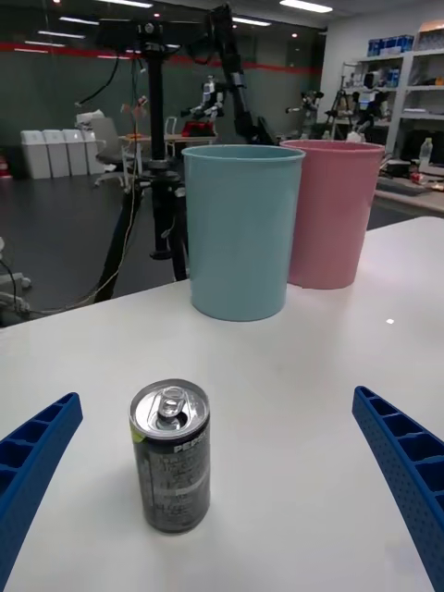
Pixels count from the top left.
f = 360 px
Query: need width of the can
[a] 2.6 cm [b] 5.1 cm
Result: b
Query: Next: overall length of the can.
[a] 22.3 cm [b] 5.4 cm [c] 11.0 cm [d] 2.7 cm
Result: c
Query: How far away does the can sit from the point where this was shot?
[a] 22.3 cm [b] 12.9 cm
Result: a
